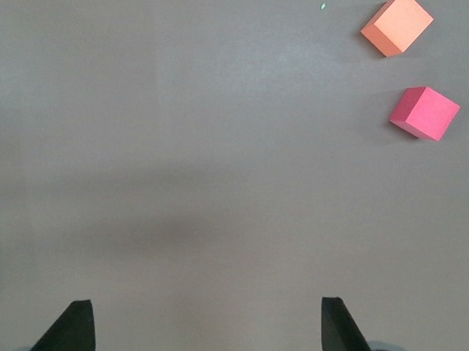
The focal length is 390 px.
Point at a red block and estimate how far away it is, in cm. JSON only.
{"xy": [425, 113], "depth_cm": 56.9}
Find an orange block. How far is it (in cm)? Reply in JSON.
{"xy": [401, 21], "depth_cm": 54.3}
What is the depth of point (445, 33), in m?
0.61
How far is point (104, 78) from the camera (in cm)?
60.5
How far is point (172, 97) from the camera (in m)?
0.61
